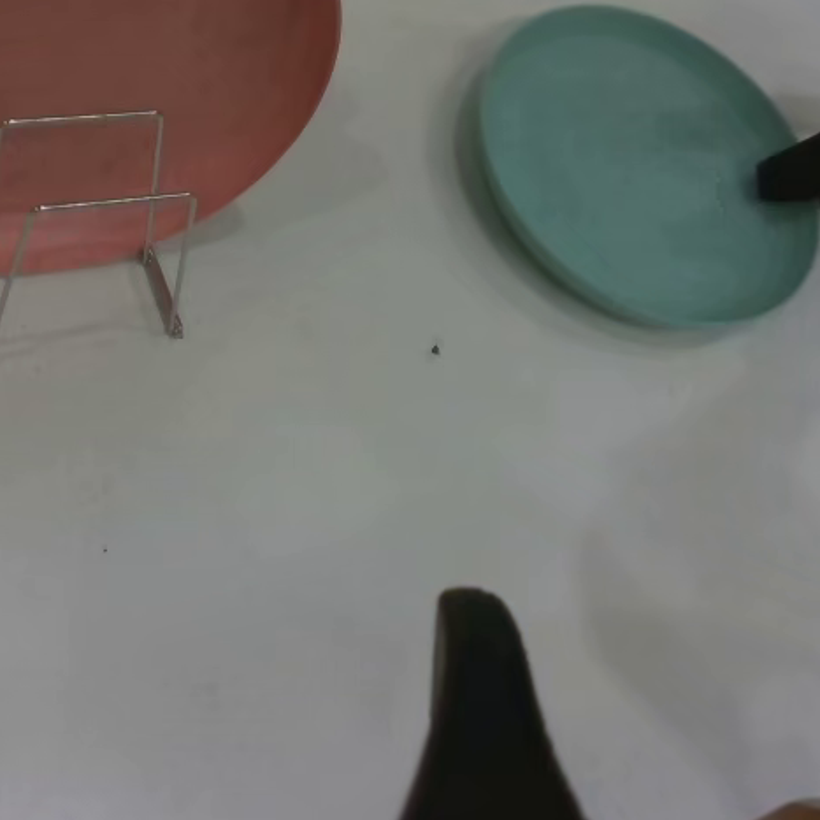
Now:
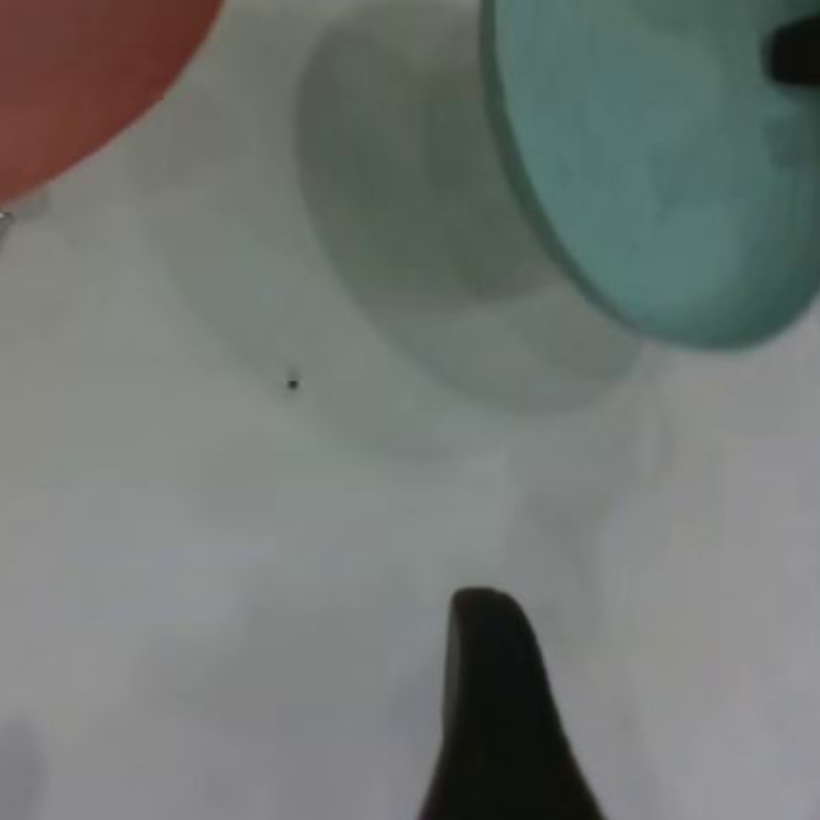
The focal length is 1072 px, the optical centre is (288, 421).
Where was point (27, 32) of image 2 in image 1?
[211, 90]
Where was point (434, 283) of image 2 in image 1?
[563, 270]
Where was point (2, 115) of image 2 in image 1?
[200, 152]
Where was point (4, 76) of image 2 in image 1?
[199, 123]
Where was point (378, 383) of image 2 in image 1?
[512, 349]
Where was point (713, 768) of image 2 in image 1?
out of view
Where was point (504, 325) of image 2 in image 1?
[632, 303]
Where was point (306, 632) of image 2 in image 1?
[449, 536]
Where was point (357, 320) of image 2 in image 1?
[492, 300]
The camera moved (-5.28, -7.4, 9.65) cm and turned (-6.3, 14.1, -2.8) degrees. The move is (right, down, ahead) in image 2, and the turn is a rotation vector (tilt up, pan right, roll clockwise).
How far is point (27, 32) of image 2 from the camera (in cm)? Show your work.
Match in image 1: (211, 90)
Lens distortion: small
Corrected for the turn = (211, 90) rotated by (6.3, -14.1, 2.8) degrees = (-53, -76)
Shift in y = -76 - 32 = -108 px
Pixels from centre = -76 - 421 = -497 px
Depth = (focal length * move down - pixels from centre * move ahead) / shift = (1072 * (-7.4) - (-497) * 9.65) / (-108) = (-7932.8 - (-4796.05)) / (-108) = -3136.75 / (-108) = 29.0 cm
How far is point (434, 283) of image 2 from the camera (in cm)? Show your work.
Match in image 1: (563, 270)
Lens distortion: small
Corrected for the turn = (563, 270) rotated by (6.3, -14.1, 2.8) degrees = (306, 161)
Shift in x = 306 - 434 = -128 px
Pixels from centre = 306 - 288 = 18 px
Depth = (focal length * move right - pixels from centre * move ahead) / shift = (1072 * (-5.28) - 18 * 9.65) / (-128) = (-5660.16 - 173.7) / (-128) = -5833.86 / (-128) = 45.6 cm
